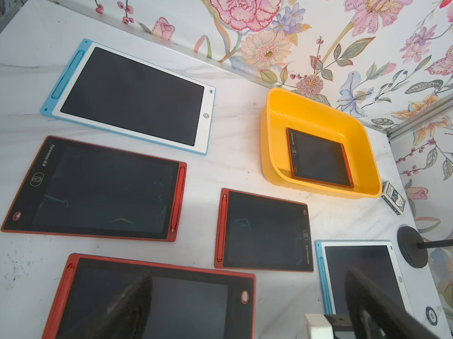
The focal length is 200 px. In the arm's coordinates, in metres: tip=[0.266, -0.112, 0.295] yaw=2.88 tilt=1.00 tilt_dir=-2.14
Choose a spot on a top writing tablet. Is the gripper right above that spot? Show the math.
Top writing tablet: pixel (263, 239)
Spot straight below the gripper: (179, 277)
Error right in the picture ≈ 0.157 m
Error up in the picture ≈ 0.064 m
Picture right, in the arm's axes = (cos(yaw), sin(yaw)) = (cos(2.88), sin(2.88)) = (-0.966, 0.259)
Picture up, in the arm's axes = (-sin(yaw), cos(yaw)) = (-0.259, -0.966)
Move = error right × picture right + error up × picture up = 0.157 × (-0.966, 0.259) + 0.064 × (-0.259, -0.966) = (-0.168, -0.021) m
Goal = tip + move = (0.266, -0.112) + (-0.168, -0.021) = (0.098, -0.133) m
Length of the move = √((-0.168)² + (-0.021)²) = 0.169 m
Lined up (within 0.02 m)? 0.169 ≥ 0.02, so no
